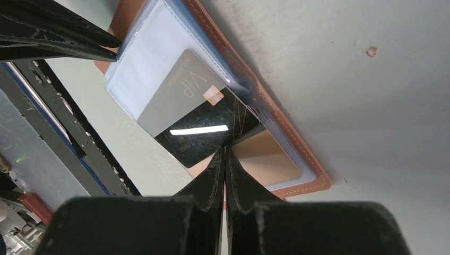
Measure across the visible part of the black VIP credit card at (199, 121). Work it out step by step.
Physical span ≈ 5.4 cm
Opposite edges: (161, 84), (223, 145)
Span in pixels = sqrt((223 - 161)^2 + (145 - 84)^2) = 87 px
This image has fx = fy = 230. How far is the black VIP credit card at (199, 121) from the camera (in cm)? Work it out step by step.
Distance from the camera = focal length * physical span / span in pixels = 230 * 5.4 / 87 = 14.3 cm
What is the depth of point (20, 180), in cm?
53.1
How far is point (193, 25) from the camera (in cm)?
11.0
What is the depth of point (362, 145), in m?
0.116
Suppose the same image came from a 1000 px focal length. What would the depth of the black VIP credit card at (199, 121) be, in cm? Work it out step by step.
Distance from the camera = focal length * physical span / span in pixels = 1000 * 5.4 / 87 = 62.1 cm
